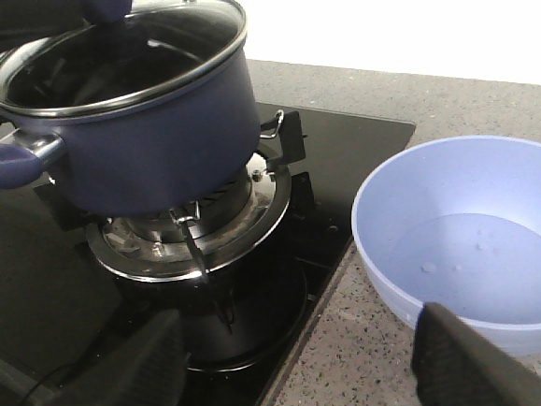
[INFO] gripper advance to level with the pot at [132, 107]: 156 millimetres
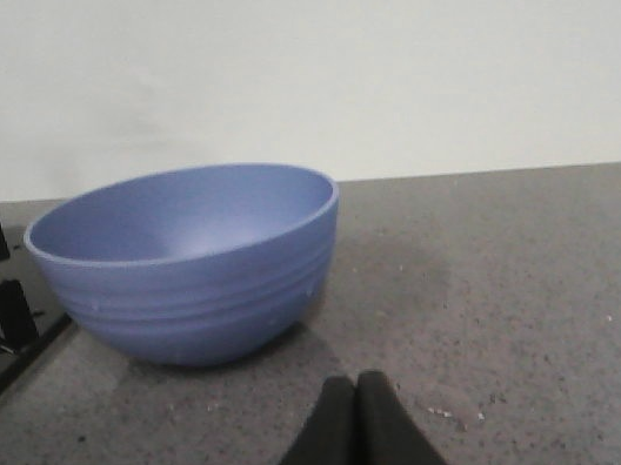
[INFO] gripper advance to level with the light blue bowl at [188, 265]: 110 millimetres
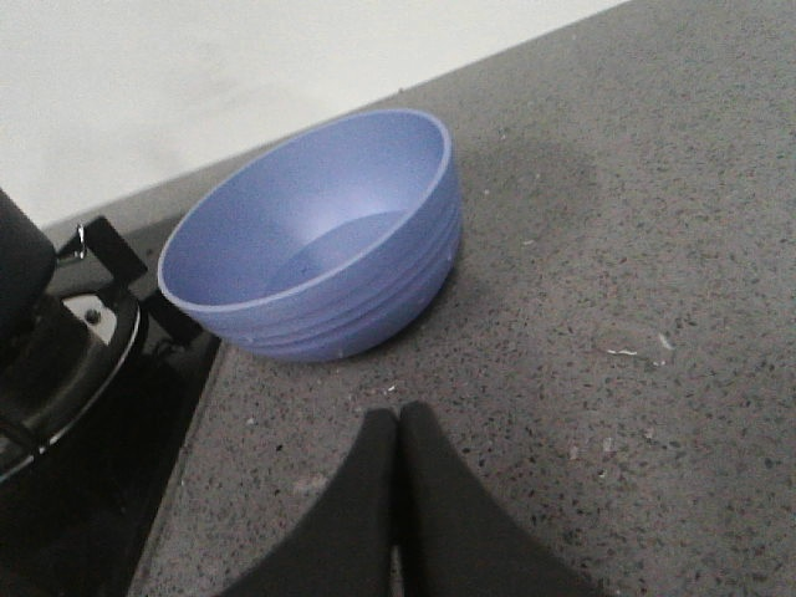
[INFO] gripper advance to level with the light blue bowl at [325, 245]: 237 millimetres
